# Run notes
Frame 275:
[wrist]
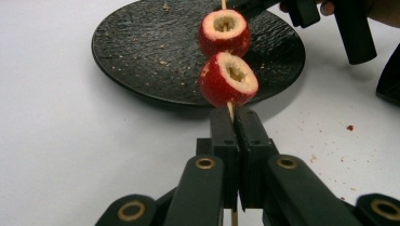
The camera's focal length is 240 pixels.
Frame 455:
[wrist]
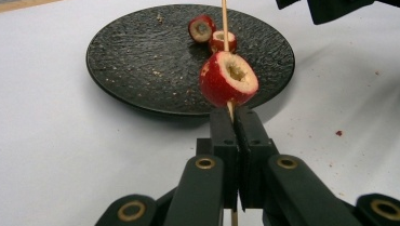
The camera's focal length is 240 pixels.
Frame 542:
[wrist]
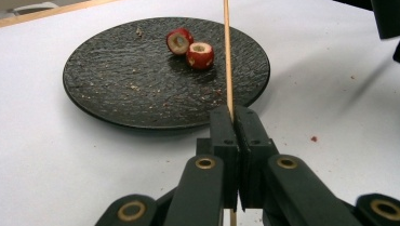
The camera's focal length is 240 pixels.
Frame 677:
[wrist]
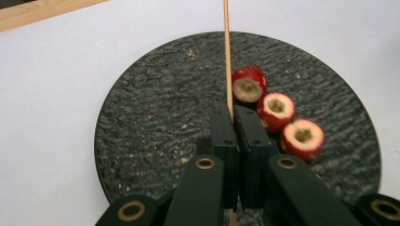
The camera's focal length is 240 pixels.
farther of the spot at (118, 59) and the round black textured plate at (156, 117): The spot at (118, 59).
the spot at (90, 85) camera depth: 22.8 centimeters.
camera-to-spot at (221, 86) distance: 21.4 centimeters.
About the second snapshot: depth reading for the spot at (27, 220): 14.1 centimeters.
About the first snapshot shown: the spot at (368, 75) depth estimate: 24.7 centimeters.
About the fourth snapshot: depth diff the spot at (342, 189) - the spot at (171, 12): -14.7 centimeters.
